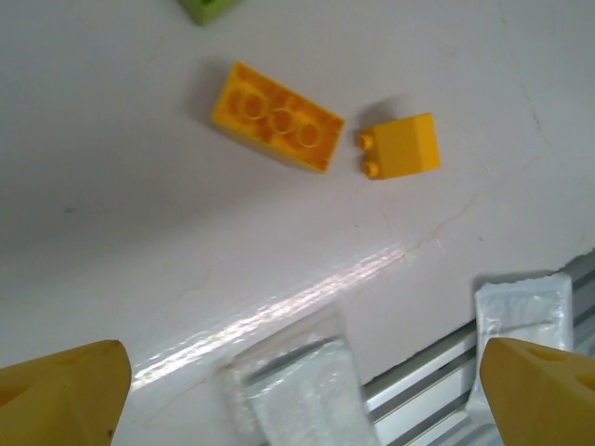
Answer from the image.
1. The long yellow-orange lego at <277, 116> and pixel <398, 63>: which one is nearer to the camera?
the long yellow-orange lego at <277, 116>
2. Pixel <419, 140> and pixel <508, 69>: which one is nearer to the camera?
pixel <419, 140>
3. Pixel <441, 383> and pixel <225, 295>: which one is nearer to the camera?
pixel <225, 295>
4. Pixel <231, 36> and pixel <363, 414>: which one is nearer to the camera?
pixel <231, 36>
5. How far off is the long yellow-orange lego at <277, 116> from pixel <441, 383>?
about 21.7 cm
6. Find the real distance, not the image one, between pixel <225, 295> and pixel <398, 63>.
about 17.6 cm
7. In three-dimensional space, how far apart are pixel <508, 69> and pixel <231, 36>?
about 19.5 cm
